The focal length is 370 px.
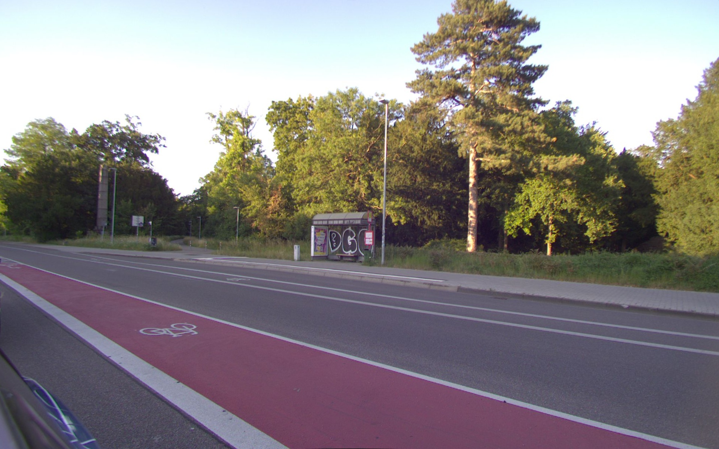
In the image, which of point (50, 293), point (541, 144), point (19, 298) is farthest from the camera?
point (541, 144)

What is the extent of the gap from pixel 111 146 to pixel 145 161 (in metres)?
5.38

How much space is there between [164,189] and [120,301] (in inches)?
2446

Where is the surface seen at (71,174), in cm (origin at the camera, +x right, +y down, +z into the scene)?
(-4357, -725, 5760)

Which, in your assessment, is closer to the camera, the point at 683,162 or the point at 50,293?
the point at 50,293

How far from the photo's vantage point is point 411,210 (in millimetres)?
46887

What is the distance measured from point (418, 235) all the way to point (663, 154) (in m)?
25.8

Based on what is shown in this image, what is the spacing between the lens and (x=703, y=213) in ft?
97.6

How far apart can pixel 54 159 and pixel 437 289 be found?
7128 centimetres

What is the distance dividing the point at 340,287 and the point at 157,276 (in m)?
7.55

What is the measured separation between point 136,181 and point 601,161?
6270cm

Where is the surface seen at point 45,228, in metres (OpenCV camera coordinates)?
(-44.48, 0.79, 53.93)

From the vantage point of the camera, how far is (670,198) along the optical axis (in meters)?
33.4

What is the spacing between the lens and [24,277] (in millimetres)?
12901

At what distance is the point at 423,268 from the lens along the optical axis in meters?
18.2

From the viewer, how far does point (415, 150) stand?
4747 centimetres

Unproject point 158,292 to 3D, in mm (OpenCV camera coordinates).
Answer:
(-5282, 1832, 10130)

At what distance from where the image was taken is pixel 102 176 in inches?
2237

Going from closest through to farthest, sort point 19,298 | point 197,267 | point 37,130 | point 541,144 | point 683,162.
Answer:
point 19,298
point 197,267
point 541,144
point 683,162
point 37,130

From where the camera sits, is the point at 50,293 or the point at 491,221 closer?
the point at 50,293

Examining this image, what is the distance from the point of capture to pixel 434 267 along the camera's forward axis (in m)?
17.7

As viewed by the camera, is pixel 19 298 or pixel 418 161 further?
pixel 418 161

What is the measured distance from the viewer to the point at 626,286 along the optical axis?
1285 cm
